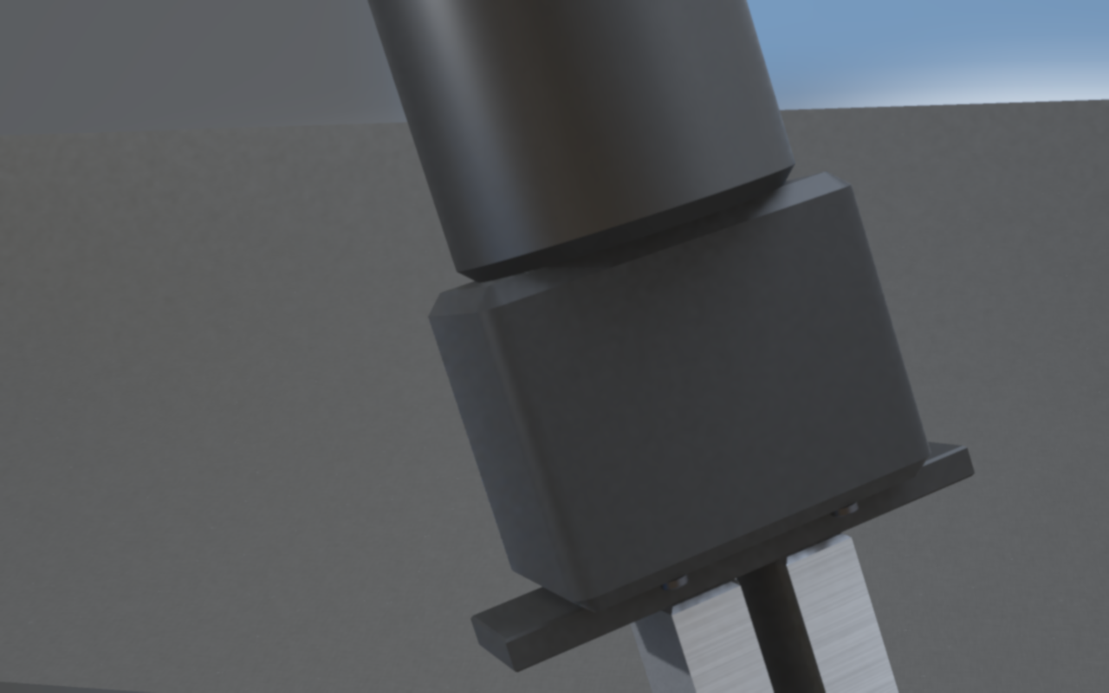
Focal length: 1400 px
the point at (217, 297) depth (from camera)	3.40 m
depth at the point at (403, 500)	2.40 m
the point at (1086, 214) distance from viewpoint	3.37 m
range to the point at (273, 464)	2.57 m
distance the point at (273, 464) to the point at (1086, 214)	2.04 m
